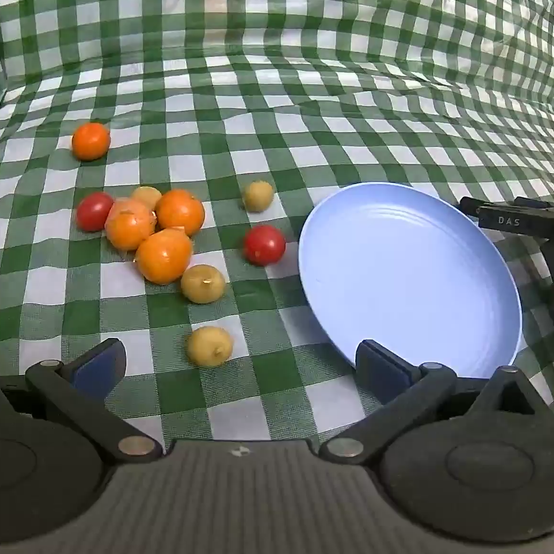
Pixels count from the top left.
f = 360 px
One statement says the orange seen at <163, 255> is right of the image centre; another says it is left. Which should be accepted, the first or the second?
The second
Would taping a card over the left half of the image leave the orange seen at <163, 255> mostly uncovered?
No
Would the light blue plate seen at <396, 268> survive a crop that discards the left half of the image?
Yes
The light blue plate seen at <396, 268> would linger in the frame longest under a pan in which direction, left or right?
Right
